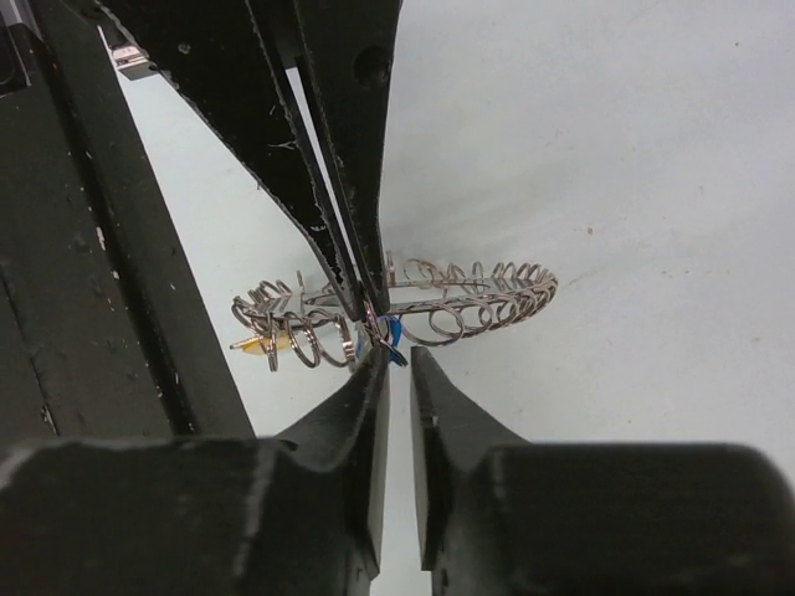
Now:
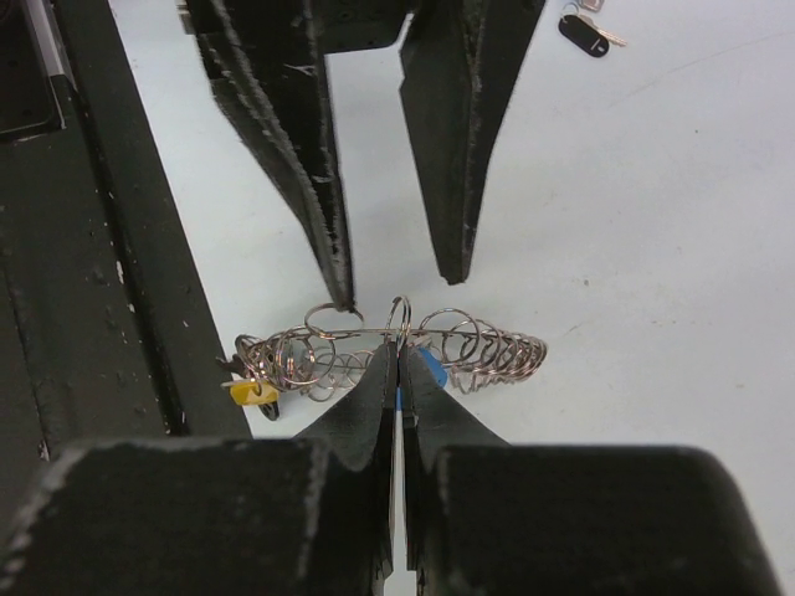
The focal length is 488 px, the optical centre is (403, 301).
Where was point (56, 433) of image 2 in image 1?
[57, 398]
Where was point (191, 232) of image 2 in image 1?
[170, 192]
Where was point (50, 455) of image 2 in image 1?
[53, 418]
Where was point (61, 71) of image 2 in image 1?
[18, 17]
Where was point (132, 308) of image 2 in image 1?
[116, 275]
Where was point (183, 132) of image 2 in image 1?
[153, 81]
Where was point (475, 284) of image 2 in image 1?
[467, 237]
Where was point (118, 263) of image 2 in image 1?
[98, 229]
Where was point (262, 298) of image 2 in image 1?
[245, 259]
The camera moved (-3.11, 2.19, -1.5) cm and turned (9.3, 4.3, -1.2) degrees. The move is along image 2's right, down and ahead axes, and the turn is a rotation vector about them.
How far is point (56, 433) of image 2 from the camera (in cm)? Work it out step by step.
Same point in image 1: (57, 398)
Lens distortion: small
With the camera's turn undone = (57, 398) rotated by (-9.3, -4.3, 1.2) degrees = (-23, 484)
Shift in x = -23 - 56 = -79 px
Pixels from centre = -23 - 403 = -426 px
Depth = (focal length * move right - pixels from centre * move ahead) / shift = (488 * (-3.11) - (-426) * (-1.5)) / (-79) = (-1517.68 - 639) / (-79) = -2156.68 / (-79) = 27.3 cm
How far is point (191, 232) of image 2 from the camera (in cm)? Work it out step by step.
Same point in image 1: (170, 192)
Lens distortion: small
With the camera's turn undone = (170, 192) rotated by (-9.3, -4.3, 1.2) degrees = (131, 265)
Shift in x = 131 - 191 = -60 px
Pixels from centre = 131 - 403 = -272 px
Depth = (focal length * move right - pixels from centre * move ahead) / shift = (488 * (-3.11) - (-272) * (-1.5)) / (-60) = (-1517.68 - 408) / (-60) = -1925.68 / (-60) = 32.1 cm
